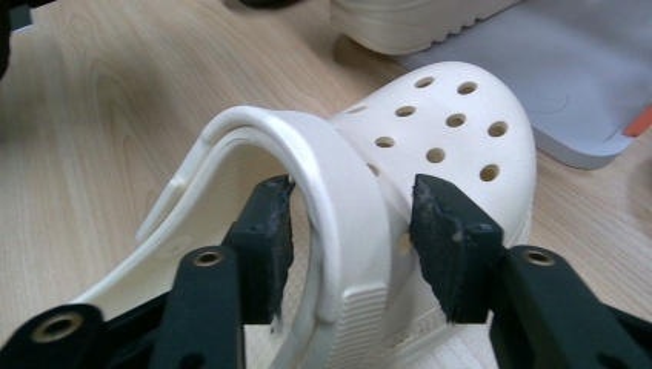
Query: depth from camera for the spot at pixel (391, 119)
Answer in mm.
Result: It's 136mm away.
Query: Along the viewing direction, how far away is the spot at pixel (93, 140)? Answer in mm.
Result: It's roughly 246mm from the lens.
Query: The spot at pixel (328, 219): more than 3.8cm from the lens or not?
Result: yes
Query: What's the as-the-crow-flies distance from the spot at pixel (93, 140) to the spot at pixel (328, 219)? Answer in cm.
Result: They're about 24.4cm apart.
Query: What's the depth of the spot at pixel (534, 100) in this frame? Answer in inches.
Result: I'd estimate 8.4in.
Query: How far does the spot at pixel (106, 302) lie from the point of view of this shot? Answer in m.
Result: Close to 0.168m.
